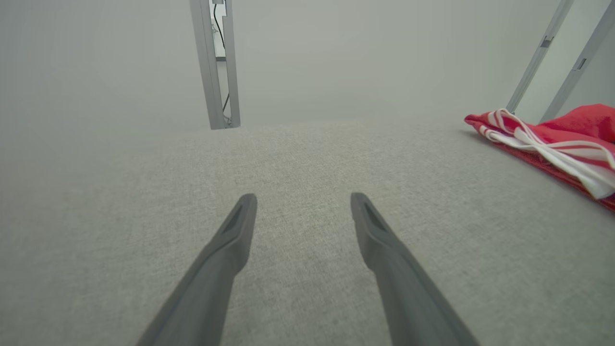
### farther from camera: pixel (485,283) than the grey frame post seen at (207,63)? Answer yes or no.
No.

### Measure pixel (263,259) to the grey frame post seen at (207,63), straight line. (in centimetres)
I get 47 centimetres.

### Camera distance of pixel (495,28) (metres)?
Estimated at 0.63 metres.

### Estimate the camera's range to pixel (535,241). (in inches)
Around 6 inches.

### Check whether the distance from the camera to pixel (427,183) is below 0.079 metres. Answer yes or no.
No.

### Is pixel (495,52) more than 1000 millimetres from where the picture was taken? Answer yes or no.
No.

